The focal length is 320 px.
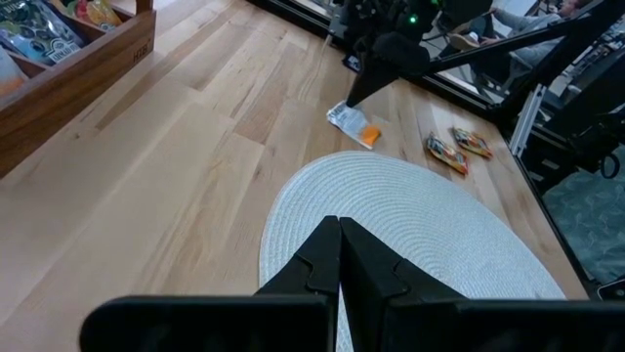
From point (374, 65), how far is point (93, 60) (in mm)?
314

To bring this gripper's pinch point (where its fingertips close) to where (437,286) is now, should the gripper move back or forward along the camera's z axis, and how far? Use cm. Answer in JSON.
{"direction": "back", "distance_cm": 4.7}

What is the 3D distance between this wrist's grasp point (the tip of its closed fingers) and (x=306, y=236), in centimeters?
17.6

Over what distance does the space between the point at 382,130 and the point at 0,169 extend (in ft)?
1.350

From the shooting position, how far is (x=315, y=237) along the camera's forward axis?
0.087 metres

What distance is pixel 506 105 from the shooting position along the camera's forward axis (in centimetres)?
66.3

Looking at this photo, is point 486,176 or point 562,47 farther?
point 562,47

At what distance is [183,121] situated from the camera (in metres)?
0.317

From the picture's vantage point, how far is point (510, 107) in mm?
662

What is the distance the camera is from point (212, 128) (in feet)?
1.074

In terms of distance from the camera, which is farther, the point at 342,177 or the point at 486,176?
the point at 486,176

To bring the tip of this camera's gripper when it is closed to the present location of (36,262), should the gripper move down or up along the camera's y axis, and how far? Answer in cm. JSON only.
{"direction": "down", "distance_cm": 3.1}

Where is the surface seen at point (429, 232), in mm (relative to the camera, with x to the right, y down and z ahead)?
(128, 60, 354)

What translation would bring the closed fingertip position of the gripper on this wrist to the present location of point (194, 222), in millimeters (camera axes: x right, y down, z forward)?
(-104, 15, 138)

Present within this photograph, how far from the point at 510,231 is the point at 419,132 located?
0.197m

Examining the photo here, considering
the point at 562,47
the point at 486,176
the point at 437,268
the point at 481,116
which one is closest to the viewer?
the point at 437,268

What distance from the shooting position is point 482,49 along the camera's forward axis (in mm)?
592

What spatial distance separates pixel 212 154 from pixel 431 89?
52.7 centimetres

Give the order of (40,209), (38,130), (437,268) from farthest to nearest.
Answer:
(437,268) → (38,130) → (40,209)

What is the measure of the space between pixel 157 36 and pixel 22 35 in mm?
179

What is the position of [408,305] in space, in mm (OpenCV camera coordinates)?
(15, 21, 52)

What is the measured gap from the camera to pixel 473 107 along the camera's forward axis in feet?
2.232

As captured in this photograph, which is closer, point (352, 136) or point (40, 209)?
point (40, 209)

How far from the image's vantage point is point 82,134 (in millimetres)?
260

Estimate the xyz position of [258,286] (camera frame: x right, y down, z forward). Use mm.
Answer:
(-42, 80, 233)

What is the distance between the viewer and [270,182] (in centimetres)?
30.9
